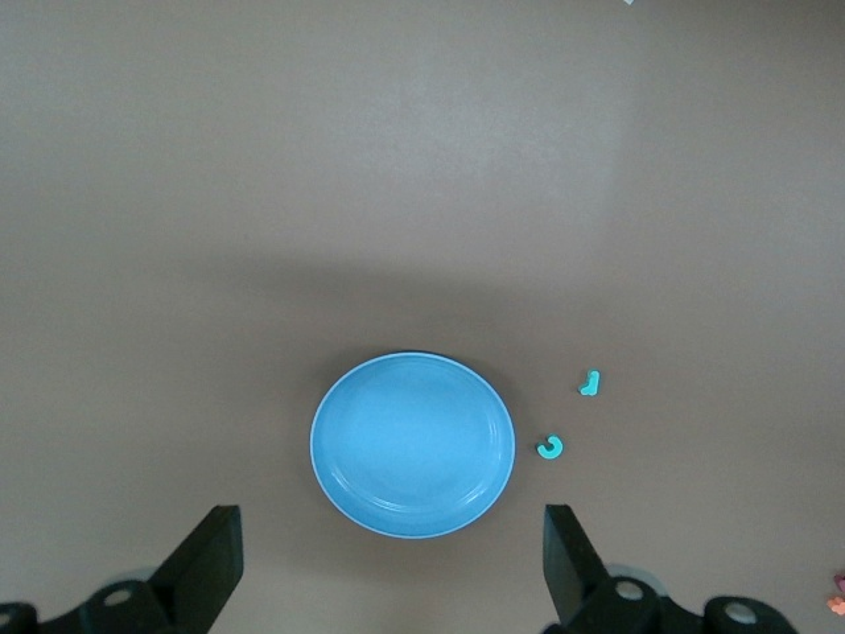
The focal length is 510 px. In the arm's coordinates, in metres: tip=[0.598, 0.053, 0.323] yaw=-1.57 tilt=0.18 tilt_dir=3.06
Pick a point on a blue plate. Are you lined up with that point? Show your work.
Blue plate: pixel (412, 443)
Spot straight below the gripper: (419, 296)
Error right in the image ≈ -0.010 m
Error up in the image ≈ -0.148 m
Image right, in the arm's axes = (cos(yaw), sin(yaw)) = (cos(-1.57), sin(-1.57)) = (0.001, -1.000)
Image up, in the arm's axes = (-sin(yaw), cos(yaw)) = (1.000, 0.001)
Move = error right × image right + error up × image up = -0.010 × (0.001, -1.000) + (-0.148) × (1.000, 0.001) = (-0.148, 0.010) m
Goal = tip + move = (0.598, 0.053) + (-0.148, 0.010) = (0.450, 0.063) m
Length of the move = √((-0.148)² + 0.010²) = 0.148 m
Lined up (within 0.02 m)? 0.148 ≥ 0.02, so no
